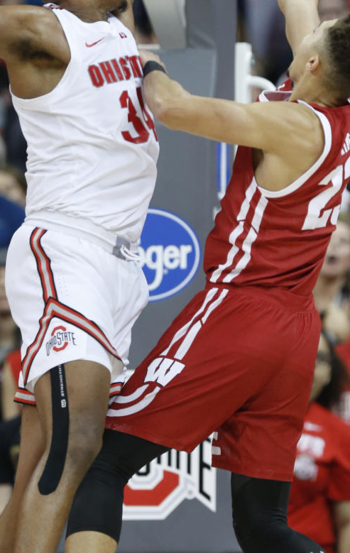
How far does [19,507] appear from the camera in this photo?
952cm

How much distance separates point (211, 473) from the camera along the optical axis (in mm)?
13130

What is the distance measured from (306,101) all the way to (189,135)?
3509mm

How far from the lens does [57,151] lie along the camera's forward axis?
9882 mm

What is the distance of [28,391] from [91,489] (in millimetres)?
525

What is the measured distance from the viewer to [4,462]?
47.3 feet

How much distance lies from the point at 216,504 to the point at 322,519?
108cm

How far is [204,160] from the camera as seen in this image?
13540mm

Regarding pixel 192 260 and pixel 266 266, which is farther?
pixel 192 260

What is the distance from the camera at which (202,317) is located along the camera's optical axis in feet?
32.5

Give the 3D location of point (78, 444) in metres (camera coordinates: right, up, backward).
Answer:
(-0.30, -0.53, -9.24)

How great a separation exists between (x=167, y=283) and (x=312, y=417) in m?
1.41

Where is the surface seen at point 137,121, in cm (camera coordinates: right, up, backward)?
(-13, 53, -1004)

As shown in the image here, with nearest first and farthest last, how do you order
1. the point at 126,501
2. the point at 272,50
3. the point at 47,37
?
the point at 47,37 < the point at 126,501 < the point at 272,50

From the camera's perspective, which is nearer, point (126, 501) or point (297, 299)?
point (297, 299)

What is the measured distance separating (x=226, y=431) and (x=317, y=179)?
925mm

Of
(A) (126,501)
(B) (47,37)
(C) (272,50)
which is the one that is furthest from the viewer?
(C) (272,50)

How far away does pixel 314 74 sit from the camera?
1000 cm

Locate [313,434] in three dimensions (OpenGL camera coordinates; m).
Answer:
(0.66, -0.76, -14.12)

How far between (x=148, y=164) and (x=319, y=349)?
4669mm

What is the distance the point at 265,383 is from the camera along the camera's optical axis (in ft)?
32.3

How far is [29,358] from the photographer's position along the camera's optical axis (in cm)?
951

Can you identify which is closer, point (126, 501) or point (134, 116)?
point (134, 116)
